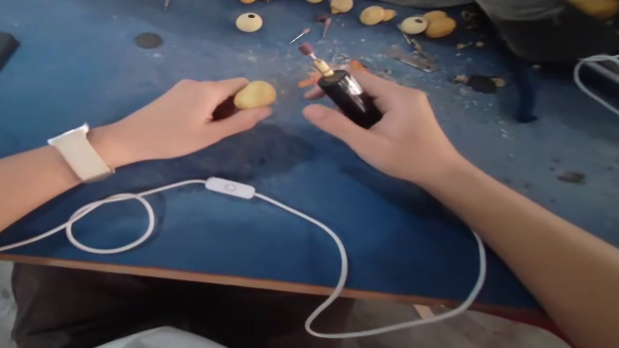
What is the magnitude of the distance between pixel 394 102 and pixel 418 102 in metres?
0.015

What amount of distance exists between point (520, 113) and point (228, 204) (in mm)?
350

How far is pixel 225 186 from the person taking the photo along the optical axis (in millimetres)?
274

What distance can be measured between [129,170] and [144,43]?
0.651 feet

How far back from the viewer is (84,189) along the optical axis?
243 mm

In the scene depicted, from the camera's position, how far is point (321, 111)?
0.254m

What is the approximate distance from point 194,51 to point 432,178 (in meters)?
0.278

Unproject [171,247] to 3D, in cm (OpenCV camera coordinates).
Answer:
(-11.3, 8.4, 25.9)

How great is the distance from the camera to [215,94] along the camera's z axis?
0.291 m

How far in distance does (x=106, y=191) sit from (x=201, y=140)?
0.107 m

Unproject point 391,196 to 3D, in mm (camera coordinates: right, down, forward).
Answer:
(67, 24, 335)

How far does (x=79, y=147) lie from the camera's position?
7.36 inches

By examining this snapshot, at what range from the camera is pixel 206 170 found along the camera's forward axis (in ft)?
0.930

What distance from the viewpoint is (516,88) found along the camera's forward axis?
1.457 ft

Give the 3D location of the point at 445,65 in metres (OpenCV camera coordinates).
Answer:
(0.155, -0.173, 0.420)

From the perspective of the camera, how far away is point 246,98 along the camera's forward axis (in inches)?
12.03

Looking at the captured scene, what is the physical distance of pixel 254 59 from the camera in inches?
13.22
